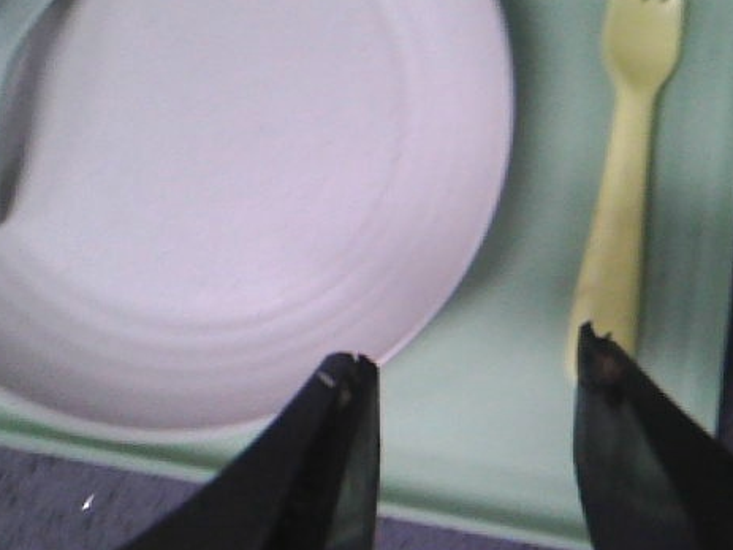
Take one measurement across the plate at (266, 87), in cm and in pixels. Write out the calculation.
Physical span ≈ 17.7 cm
Edge pixels: (26, 56), (483, 232)
Apparent span = sqrt((483 - 26)^2 + (232 - 56)^2) = 490 px
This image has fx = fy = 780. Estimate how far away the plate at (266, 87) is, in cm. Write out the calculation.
Depth = focal length * physical span / apparent span = 780 * 17.7 / 490 = 28.2 cm
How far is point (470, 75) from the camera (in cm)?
26.8
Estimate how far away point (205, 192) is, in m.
0.277
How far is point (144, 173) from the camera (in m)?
0.278
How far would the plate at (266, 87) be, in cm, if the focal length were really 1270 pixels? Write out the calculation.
Depth = focal length * physical span / apparent span = 1270 * 17.7 / 490 = 45.9 cm
